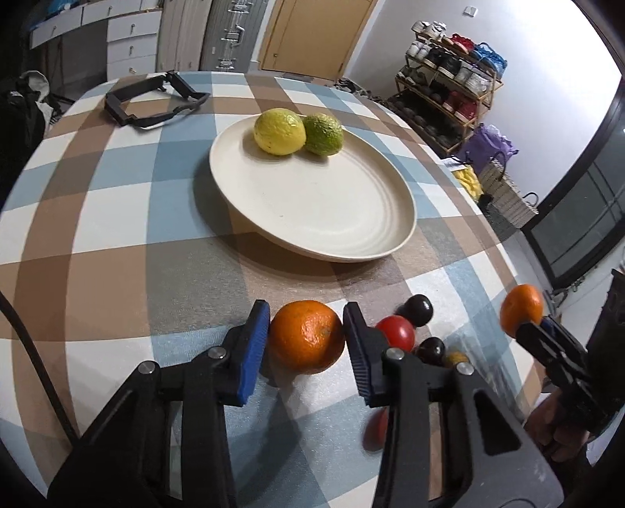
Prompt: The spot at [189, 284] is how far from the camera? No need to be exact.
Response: Approximately 14cm.

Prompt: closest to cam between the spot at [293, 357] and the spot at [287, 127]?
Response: The spot at [293, 357].

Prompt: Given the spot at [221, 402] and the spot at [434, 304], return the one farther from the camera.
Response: The spot at [434, 304].

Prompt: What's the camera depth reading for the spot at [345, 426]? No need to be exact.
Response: Approximately 11cm.

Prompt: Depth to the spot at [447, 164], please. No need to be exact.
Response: Approximately 78cm.

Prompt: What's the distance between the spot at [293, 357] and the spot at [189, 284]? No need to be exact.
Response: Approximately 8cm.

